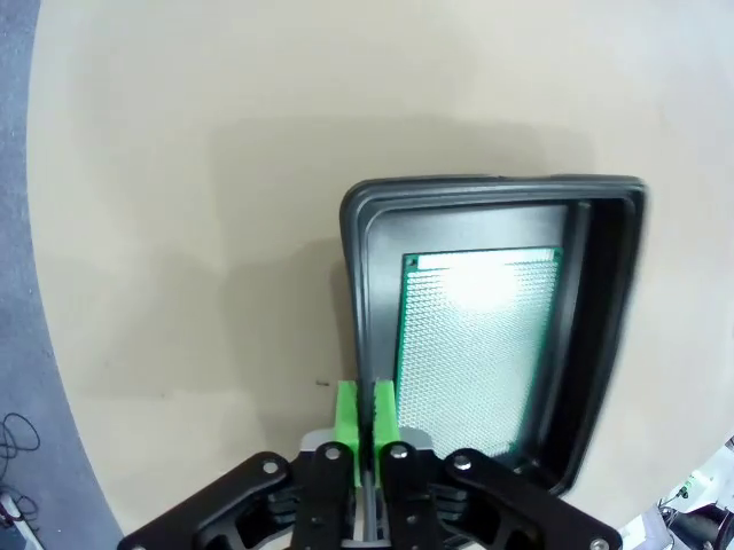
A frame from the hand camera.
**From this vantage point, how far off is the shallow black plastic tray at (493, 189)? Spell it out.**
Five inches.

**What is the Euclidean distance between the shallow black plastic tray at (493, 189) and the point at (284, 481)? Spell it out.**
Four inches.

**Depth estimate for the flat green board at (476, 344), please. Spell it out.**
Six inches.

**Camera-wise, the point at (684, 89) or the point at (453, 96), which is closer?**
The point at (453, 96).

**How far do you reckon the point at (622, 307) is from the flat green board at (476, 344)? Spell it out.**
Three inches.

